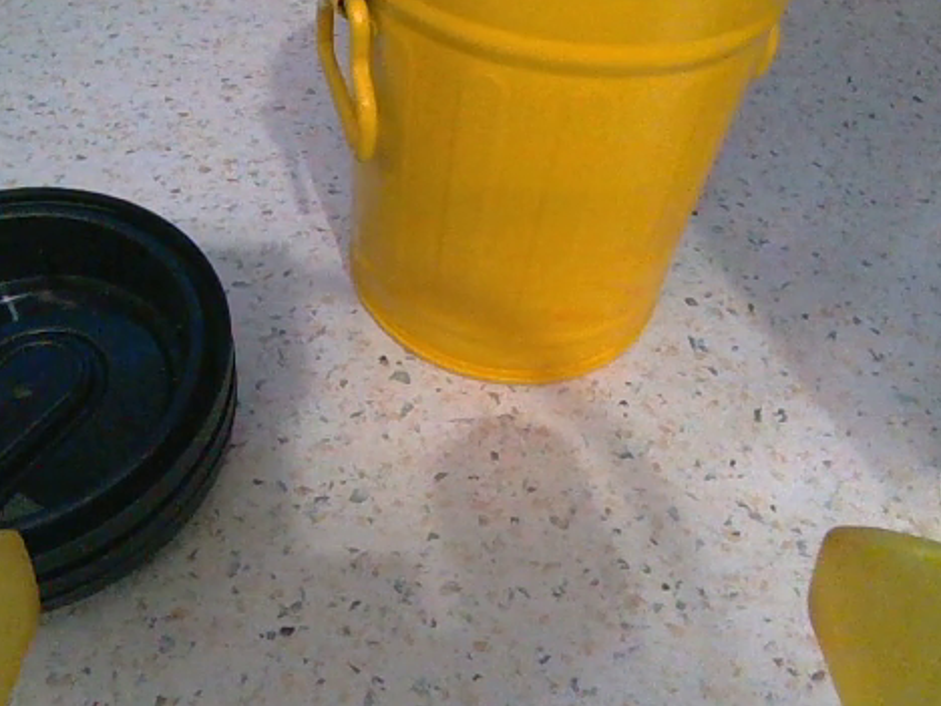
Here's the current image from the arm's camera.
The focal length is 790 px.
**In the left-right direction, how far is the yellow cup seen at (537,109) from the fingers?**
right 22 mm

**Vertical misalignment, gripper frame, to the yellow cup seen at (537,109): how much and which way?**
up 36 mm

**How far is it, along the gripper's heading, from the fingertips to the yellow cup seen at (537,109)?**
75 mm

